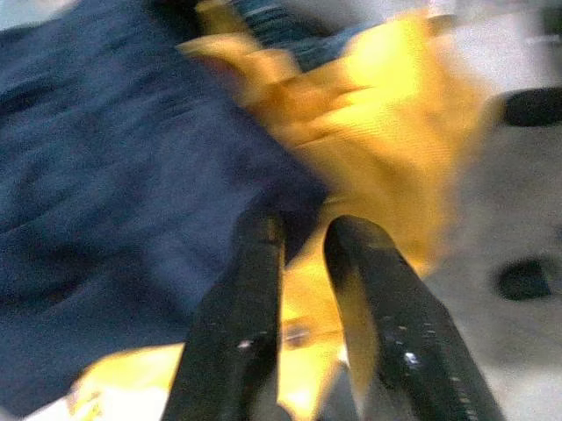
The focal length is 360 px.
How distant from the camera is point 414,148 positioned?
138 millimetres

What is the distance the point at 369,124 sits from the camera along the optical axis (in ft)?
0.457

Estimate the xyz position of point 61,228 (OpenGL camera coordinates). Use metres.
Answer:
(-0.074, -0.006, -0.118)

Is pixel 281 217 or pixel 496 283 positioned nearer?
pixel 281 217

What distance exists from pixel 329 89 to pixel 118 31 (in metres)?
0.093

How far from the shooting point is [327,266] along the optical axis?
0.099m

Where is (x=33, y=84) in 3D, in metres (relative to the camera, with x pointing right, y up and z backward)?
(-0.094, 0.048, -0.132)

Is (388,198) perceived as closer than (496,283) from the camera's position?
Yes

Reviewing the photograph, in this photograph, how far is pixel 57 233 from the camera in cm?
11.8

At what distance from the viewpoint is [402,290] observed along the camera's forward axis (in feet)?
0.214

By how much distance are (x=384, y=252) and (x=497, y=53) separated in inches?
31.49

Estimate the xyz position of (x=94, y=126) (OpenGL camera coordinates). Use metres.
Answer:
(-0.068, 0.030, -0.127)

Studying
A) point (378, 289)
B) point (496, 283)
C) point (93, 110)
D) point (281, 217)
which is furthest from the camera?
point (496, 283)

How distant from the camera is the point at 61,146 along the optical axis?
0.126m

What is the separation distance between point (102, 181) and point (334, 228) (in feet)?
0.268

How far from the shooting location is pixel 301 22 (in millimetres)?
257

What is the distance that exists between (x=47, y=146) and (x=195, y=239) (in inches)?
2.61

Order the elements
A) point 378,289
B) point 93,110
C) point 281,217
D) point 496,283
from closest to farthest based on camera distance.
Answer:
point 378,289 < point 281,217 < point 93,110 < point 496,283

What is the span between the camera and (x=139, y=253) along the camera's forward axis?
11.7 centimetres

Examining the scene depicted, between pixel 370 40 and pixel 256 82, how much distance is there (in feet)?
0.218

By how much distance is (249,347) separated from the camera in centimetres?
5.7

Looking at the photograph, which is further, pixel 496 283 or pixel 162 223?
pixel 496 283

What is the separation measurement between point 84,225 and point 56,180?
0.021 metres
